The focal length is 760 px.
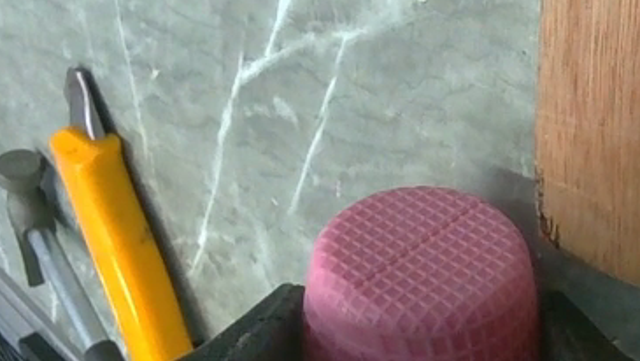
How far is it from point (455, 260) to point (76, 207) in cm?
18.3

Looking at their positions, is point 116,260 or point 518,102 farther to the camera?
point 116,260

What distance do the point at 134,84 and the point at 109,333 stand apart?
0.13m

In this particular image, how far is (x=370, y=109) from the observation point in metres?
0.17

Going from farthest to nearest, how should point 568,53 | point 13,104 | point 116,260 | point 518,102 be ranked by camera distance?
point 13,104 > point 116,260 > point 518,102 > point 568,53

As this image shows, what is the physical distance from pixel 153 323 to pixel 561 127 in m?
0.19

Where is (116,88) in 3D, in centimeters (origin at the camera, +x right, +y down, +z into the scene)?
(-6.3, -2.9, 25.6)

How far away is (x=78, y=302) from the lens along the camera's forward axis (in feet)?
1.03

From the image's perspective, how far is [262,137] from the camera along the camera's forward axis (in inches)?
7.96

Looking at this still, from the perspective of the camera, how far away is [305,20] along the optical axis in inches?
6.72

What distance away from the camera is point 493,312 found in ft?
0.38

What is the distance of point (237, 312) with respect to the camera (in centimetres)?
25.4

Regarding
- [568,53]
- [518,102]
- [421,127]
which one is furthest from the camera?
[421,127]

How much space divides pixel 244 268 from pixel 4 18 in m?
0.14

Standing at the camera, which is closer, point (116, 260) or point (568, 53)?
point (568, 53)

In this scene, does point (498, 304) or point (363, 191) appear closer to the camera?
point (498, 304)

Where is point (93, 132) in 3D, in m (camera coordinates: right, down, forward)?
(-0.072, -0.015, 0.266)

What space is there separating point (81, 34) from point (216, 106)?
0.07m

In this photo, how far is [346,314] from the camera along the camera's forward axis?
120 millimetres

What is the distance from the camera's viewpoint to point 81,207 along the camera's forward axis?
272 mm

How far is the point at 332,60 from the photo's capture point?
16.9 cm

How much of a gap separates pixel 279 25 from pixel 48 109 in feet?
0.52

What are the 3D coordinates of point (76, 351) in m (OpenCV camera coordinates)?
(-0.124, 0.089, 0.418)
